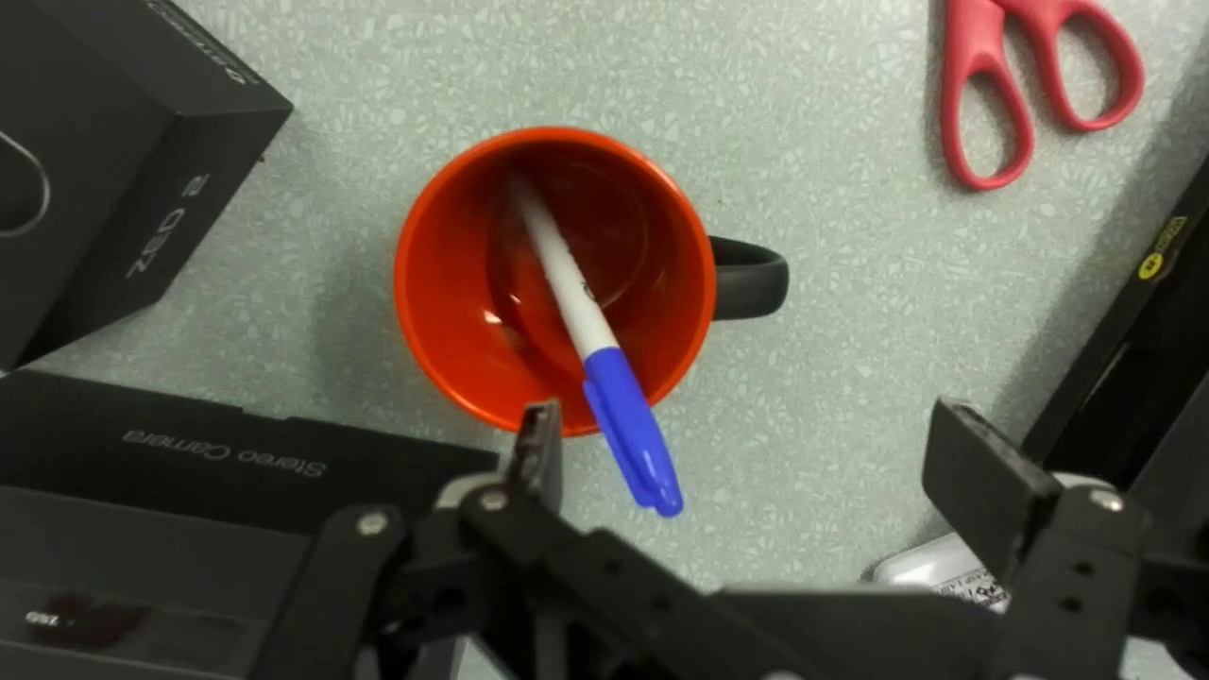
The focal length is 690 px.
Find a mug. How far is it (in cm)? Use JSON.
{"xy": [673, 277], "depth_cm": 22.9}
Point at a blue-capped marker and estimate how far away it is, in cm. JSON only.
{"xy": [615, 395], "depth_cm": 18.6}
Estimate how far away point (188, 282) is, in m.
0.28
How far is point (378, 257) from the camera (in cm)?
27.7
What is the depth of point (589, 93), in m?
0.26
